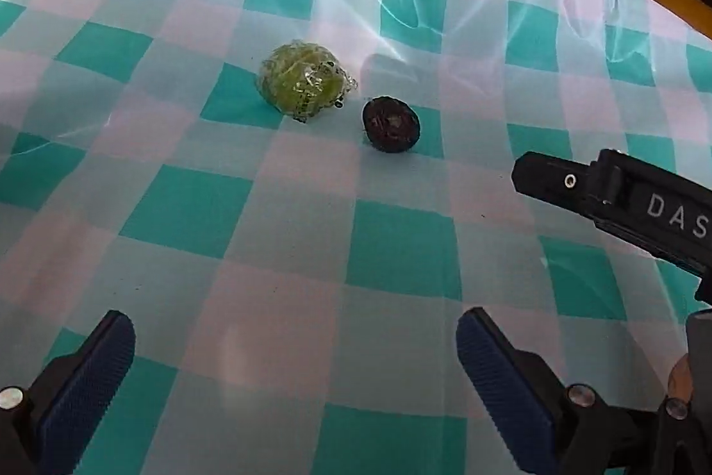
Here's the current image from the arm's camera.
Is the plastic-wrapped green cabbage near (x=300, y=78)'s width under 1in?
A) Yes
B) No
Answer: B)
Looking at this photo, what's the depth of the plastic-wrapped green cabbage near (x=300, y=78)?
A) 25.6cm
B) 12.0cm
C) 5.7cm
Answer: A)
